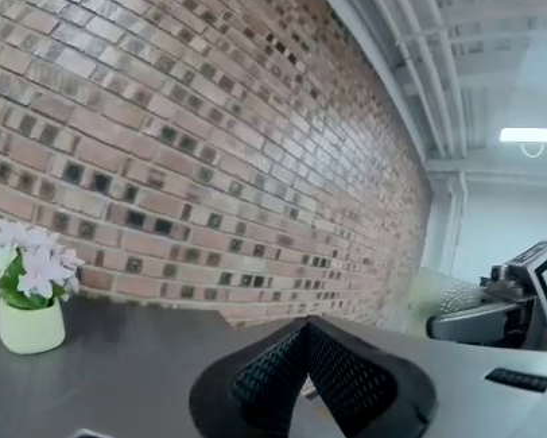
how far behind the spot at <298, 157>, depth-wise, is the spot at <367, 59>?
Roughly 24 centimetres.
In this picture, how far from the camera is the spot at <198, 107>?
The spot at <198, 107> sits about 56 centimetres away.
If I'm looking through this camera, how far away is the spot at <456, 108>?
About 123 centimetres.
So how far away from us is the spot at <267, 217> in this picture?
Looks like 77 centimetres.
